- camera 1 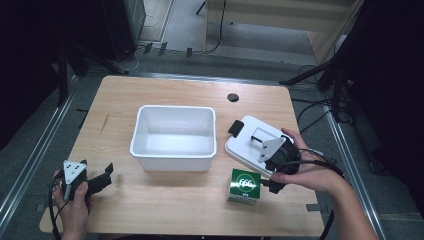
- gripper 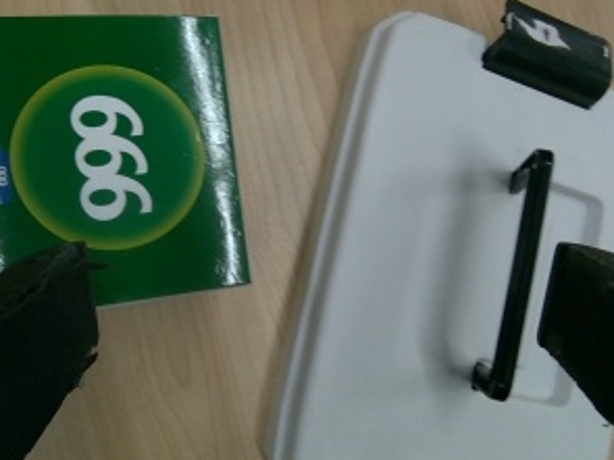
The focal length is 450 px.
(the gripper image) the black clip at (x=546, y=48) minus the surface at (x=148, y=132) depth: 92 mm
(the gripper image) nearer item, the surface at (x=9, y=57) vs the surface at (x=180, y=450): the surface at (x=9, y=57)
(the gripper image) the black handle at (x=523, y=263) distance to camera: 184 mm
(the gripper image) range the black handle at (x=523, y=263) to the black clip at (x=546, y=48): 112 mm
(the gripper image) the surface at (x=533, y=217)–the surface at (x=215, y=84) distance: 134 mm
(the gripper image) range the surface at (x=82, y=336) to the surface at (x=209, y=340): 132 mm
